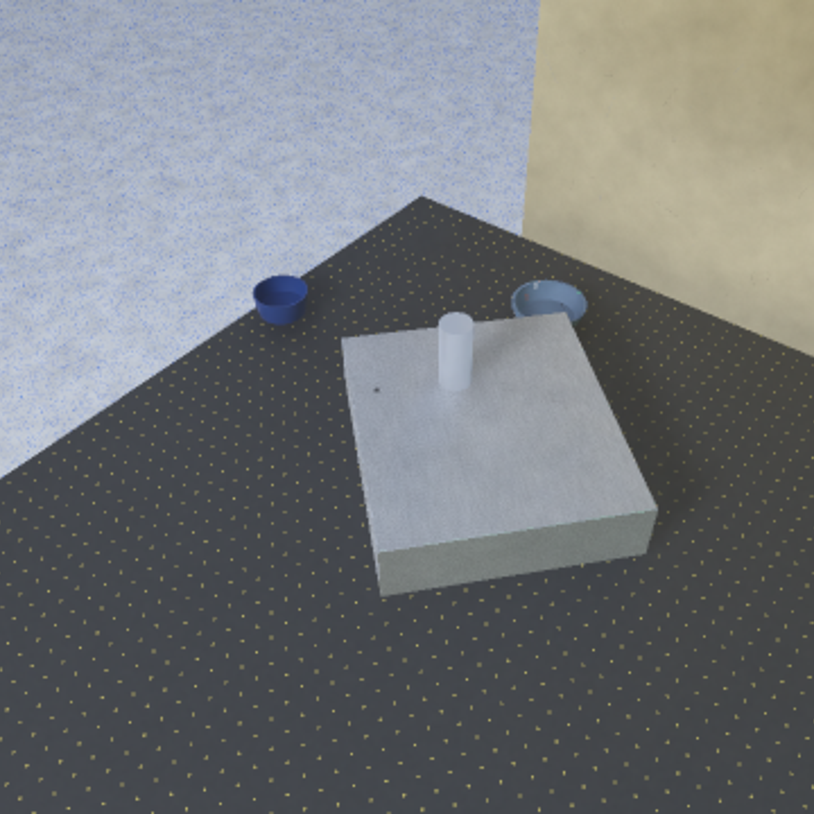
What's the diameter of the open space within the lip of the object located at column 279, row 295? About 0.05 m
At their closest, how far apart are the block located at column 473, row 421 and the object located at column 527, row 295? About 0.02 m
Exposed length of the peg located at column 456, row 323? About 0.05 m
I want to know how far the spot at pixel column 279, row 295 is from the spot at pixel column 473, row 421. About 0.27 m
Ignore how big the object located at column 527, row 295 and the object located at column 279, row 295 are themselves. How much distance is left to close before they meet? About 0.18 m
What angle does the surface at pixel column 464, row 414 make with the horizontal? About 0 degrees
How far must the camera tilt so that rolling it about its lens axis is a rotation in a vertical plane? About 44 degrees
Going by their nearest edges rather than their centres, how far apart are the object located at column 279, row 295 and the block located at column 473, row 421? About 0.09 m
